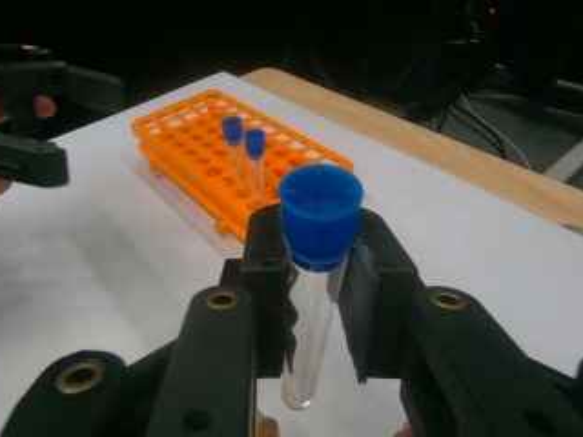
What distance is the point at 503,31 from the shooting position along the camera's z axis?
73.26 inches

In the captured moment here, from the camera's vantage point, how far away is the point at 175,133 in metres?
0.430

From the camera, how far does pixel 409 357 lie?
7.4 centimetres

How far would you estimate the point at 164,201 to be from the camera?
41.9 cm

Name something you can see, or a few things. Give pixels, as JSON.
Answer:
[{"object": "clear tube", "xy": [308, 314]}]

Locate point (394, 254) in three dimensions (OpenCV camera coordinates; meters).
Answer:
(0.019, 0.007, 0.077)

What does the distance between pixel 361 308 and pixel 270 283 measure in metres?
0.020

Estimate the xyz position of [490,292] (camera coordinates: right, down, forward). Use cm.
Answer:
(15.9, 5.9, 32.3)

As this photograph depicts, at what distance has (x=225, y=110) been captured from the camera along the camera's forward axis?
0.467 meters

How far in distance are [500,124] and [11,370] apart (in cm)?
187.8

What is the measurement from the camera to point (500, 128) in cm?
169.7

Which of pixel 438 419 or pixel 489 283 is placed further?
pixel 489 283

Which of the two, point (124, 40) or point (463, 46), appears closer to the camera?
point (124, 40)

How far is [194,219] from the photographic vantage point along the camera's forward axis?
39.7cm

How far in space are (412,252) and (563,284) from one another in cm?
11.8

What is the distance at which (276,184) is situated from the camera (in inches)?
14.10

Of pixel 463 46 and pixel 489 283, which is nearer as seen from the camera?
pixel 489 283

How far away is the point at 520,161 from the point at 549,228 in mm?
1332
